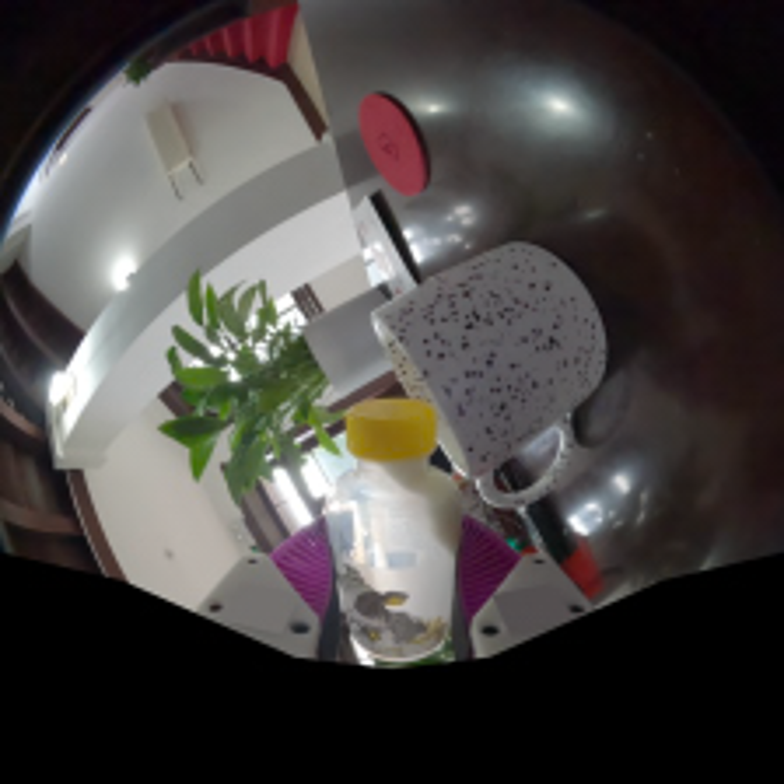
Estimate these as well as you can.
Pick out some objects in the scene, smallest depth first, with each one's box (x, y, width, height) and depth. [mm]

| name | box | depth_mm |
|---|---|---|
| white speckled mug | [371, 242, 235, 266] | 109 |
| red round coaster | [360, 94, 67, 102] | 154 |

